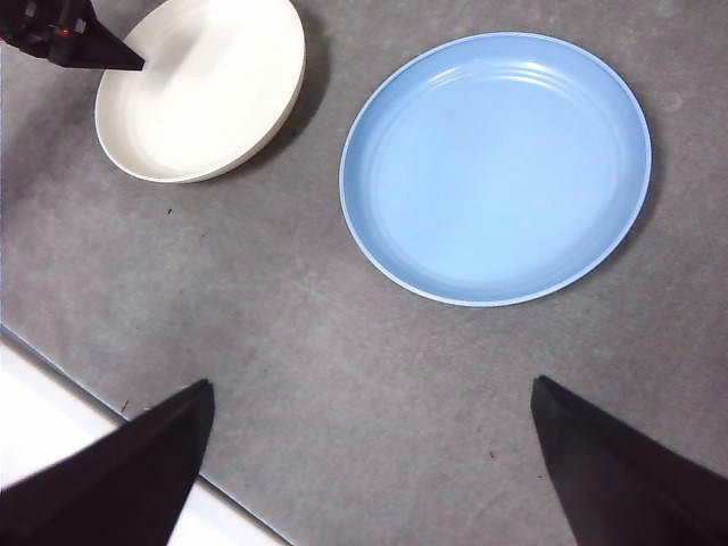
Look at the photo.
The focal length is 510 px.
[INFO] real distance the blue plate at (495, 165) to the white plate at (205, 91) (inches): 10
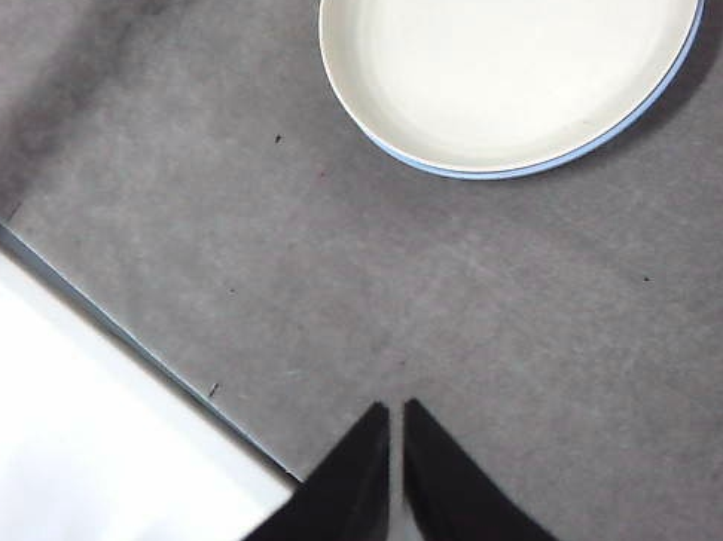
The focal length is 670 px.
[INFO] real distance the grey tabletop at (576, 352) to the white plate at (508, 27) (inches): 7
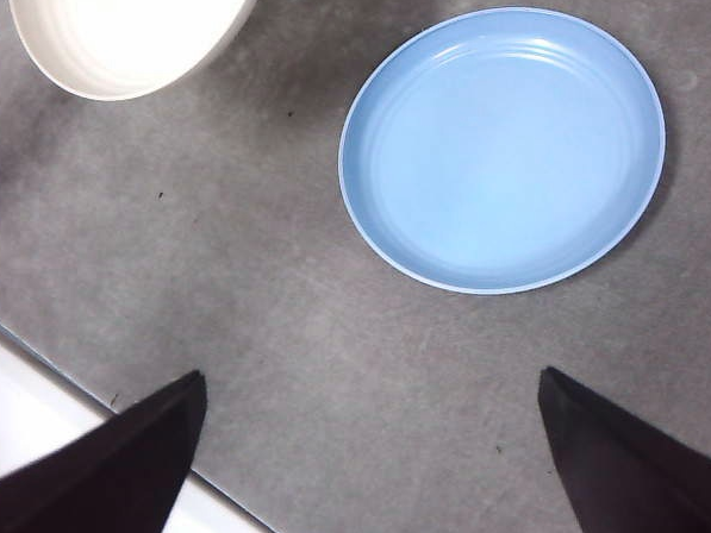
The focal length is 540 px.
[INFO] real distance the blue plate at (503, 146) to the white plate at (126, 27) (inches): 10
